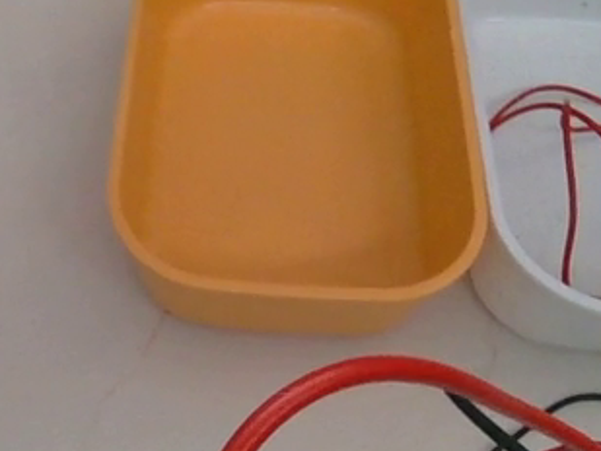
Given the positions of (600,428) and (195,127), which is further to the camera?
(195,127)

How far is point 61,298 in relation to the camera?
0.36 metres

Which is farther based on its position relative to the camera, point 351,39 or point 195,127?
point 351,39

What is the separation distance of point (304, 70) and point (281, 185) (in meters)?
0.08

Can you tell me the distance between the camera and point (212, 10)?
468 mm

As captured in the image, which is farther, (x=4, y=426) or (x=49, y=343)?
(x=49, y=343)

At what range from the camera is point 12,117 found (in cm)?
41.6

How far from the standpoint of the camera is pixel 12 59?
0.44 metres

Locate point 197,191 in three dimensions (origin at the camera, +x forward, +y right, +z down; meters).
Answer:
(0.401, -0.055, -0.018)

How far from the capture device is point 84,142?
0.41m

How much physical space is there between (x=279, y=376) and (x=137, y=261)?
0.301 ft

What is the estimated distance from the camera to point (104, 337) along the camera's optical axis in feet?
1.16

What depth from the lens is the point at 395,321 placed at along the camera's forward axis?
35.5 centimetres

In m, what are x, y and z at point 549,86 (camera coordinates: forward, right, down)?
(0.466, 0.140, -0.079)

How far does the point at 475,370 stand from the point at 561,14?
245 mm

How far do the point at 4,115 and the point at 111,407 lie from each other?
184mm

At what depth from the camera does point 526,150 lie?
1.461ft

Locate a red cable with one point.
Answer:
(347, 376)
